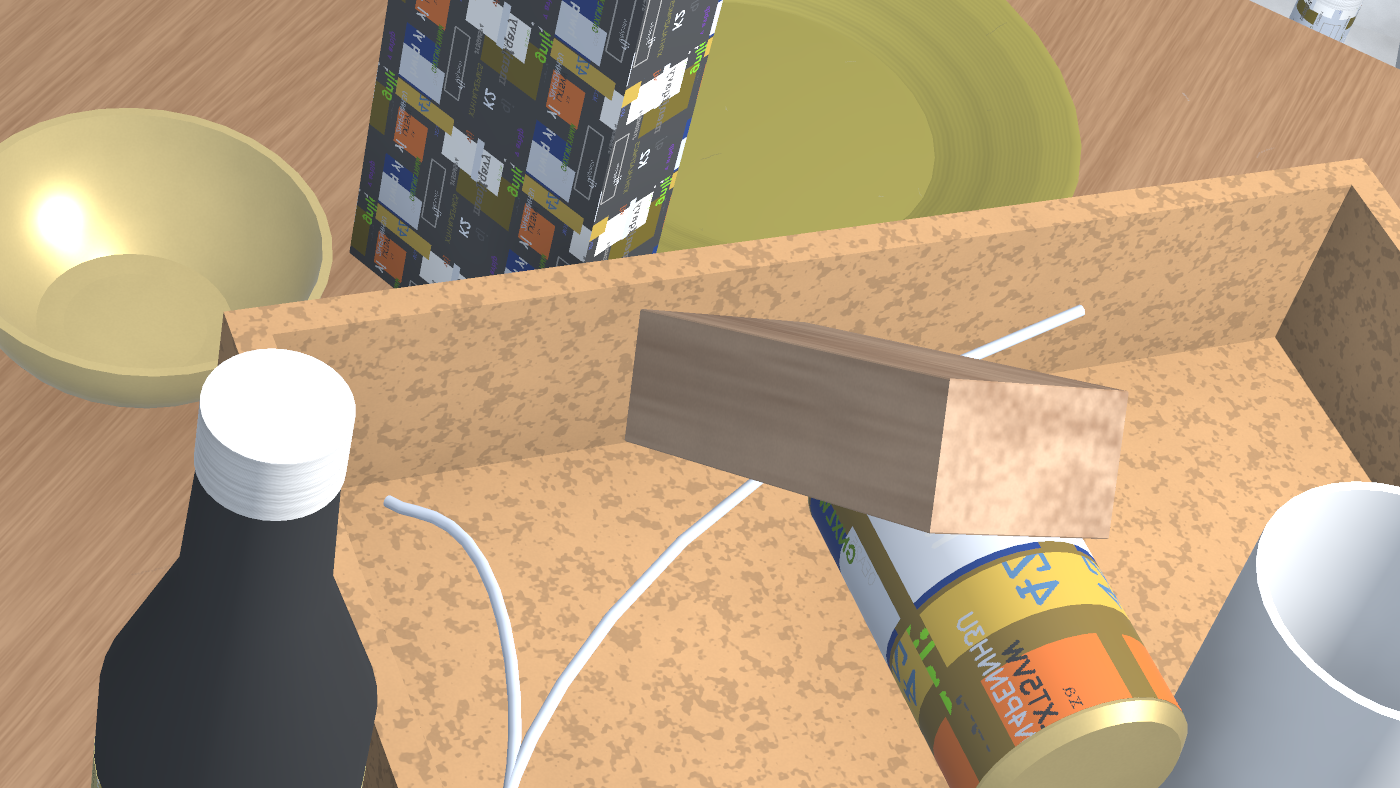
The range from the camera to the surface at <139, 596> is 80cm.
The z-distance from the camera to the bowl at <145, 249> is 88cm.
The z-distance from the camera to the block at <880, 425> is 69cm.
